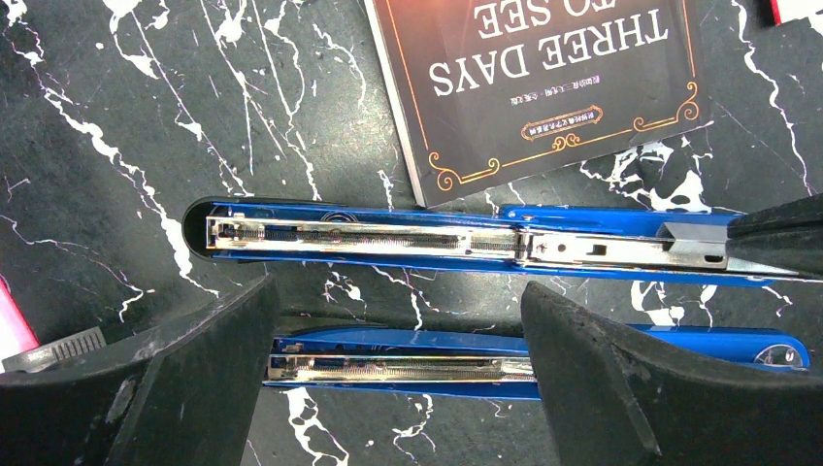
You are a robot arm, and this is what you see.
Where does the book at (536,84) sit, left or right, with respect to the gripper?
right

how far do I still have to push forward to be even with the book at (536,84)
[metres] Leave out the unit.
0.087

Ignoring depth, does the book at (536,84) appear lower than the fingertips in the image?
no

